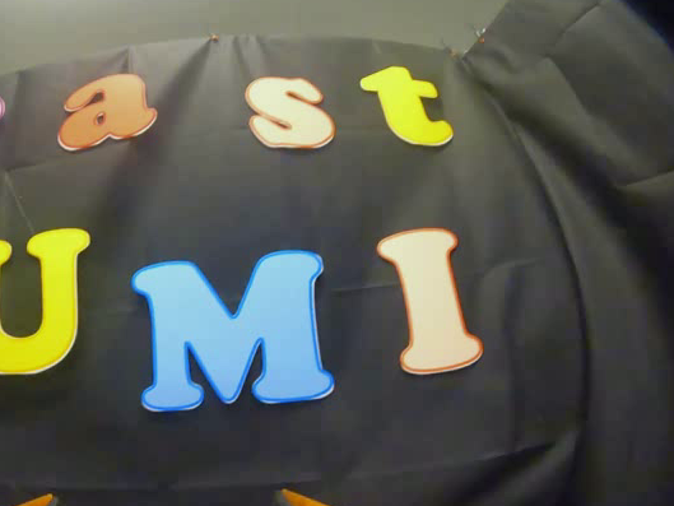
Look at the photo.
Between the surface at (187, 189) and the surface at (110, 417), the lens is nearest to the surface at (110, 417).
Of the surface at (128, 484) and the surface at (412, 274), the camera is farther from the surface at (412, 274).
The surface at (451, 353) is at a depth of 789mm.
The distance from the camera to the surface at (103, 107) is 875mm.
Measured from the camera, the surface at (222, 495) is 611mm away.
